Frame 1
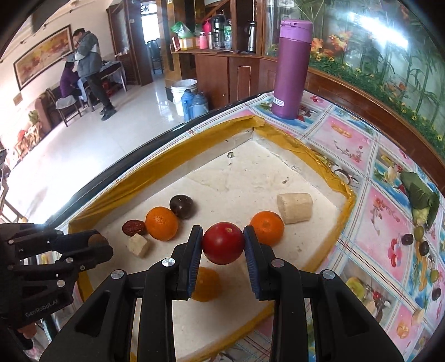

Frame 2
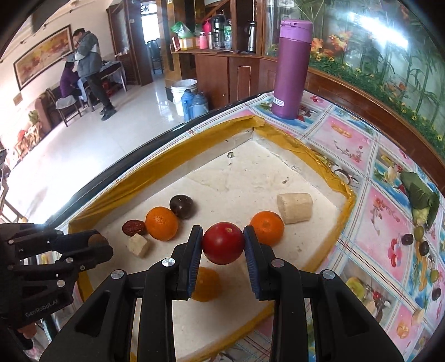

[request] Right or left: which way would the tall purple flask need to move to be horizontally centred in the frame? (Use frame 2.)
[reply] left
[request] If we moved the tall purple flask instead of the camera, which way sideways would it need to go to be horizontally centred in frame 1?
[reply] left
